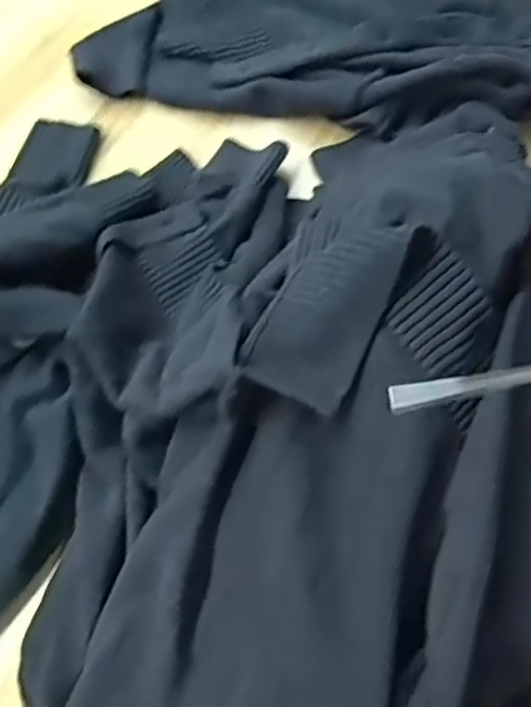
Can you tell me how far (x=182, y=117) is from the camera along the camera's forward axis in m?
0.703

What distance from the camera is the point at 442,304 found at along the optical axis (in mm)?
436

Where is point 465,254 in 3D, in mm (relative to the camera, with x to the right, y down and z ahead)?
(138, -68, 442)

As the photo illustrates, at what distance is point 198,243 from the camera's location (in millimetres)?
601

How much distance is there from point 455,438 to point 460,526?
0.180 ft

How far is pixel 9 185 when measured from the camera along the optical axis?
2.209 feet

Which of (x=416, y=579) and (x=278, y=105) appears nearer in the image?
(x=416, y=579)

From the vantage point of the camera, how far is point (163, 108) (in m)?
0.706

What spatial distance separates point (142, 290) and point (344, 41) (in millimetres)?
329

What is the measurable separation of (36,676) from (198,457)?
0.201m

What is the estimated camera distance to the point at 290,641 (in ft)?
1.333

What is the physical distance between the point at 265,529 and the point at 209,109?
460 mm

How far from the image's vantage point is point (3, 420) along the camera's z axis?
55.5cm

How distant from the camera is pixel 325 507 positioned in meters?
0.408

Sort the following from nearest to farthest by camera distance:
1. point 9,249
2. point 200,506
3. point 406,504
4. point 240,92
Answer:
point 406,504
point 200,506
point 9,249
point 240,92

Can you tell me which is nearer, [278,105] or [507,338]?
[507,338]

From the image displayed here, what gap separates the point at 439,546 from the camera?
42.4cm

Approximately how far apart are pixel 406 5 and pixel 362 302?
0.435 meters

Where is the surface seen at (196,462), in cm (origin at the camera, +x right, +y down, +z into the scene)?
(-4.5, 7.1, 45.7)

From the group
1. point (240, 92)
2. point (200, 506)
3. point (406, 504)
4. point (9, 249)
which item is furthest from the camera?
point (240, 92)

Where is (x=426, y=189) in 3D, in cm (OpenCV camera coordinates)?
(11.8, -12.1, 47.0)

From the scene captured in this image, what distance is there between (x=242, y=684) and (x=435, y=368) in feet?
0.719

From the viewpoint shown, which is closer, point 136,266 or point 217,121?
point 136,266
